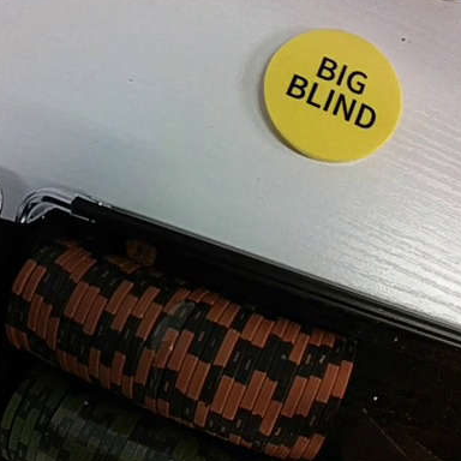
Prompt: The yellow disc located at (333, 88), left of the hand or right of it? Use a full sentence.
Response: Aligning the TCP with the yellow disc located at (333, 88) requires a shift to the right.

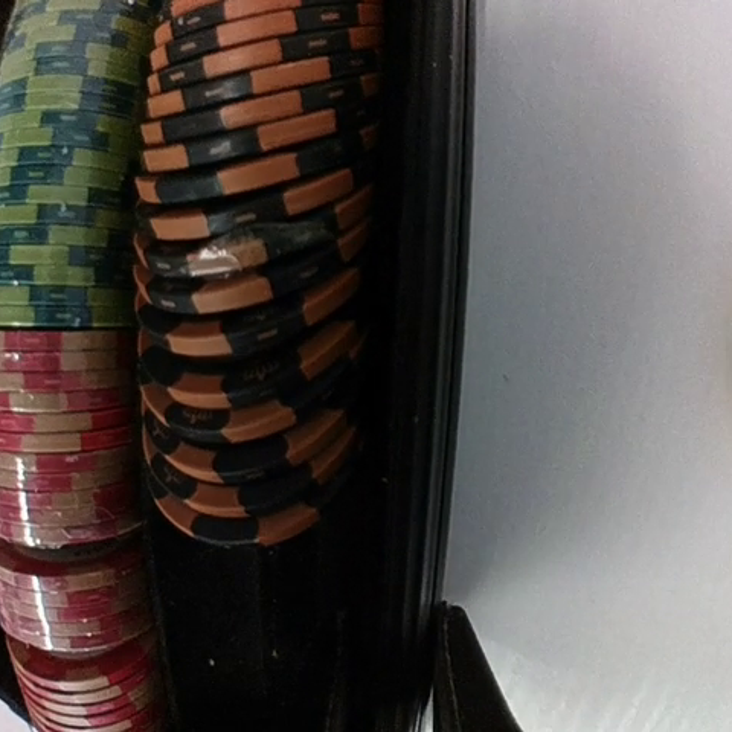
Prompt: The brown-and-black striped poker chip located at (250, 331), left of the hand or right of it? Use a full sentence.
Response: Aligning the TCP with the brown-and-black striped poker chip located at (250, 331) requires a shift to the left.

